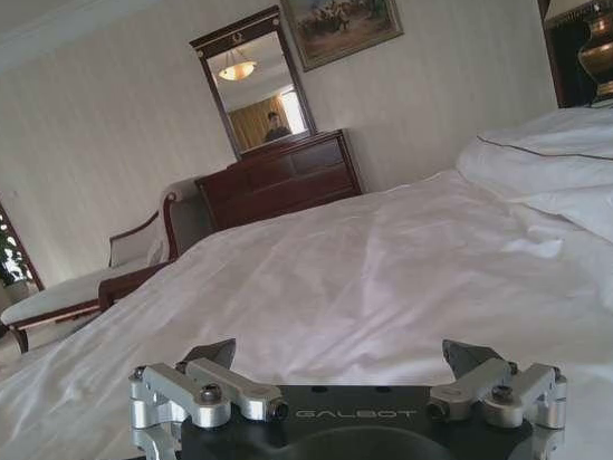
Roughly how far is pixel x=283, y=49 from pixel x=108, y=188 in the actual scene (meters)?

Around 1.962 m.

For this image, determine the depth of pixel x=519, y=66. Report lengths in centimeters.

I'd say 320.9 cm.

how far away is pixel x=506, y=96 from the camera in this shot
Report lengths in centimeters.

It's about 327.1 cm away.

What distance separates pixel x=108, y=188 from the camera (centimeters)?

Around 396.4 cm.

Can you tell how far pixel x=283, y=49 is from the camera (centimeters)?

Roughly 341.7 cm from the viewpoint.

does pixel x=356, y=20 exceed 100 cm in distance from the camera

yep

